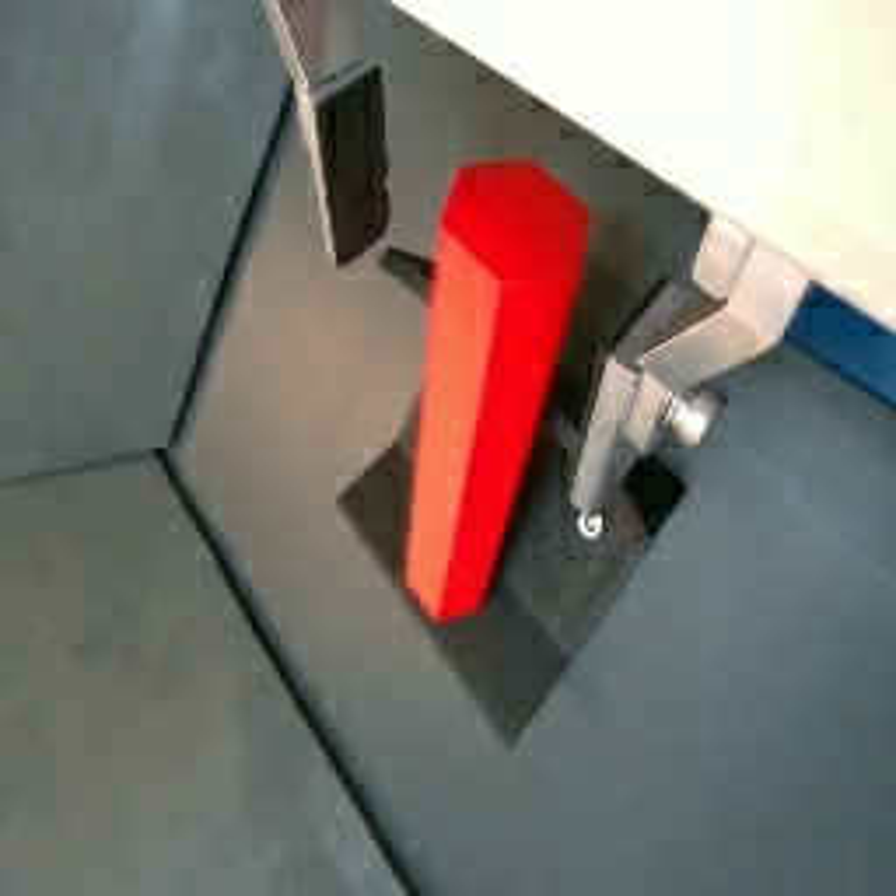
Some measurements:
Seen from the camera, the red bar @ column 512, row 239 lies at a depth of 0.134m.
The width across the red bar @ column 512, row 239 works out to 0.036m.
